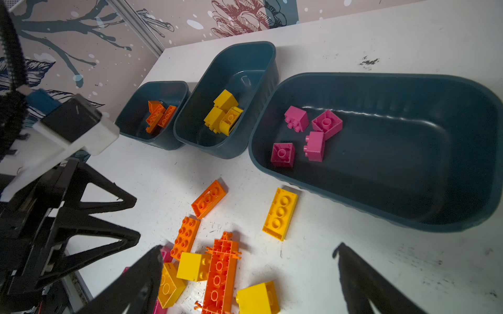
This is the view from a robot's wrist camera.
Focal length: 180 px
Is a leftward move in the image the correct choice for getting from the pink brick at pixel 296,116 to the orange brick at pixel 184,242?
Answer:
Yes.
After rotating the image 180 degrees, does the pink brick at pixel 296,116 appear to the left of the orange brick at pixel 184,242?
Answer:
Yes.
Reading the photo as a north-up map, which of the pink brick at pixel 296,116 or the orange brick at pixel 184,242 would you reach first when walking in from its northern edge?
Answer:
The pink brick.
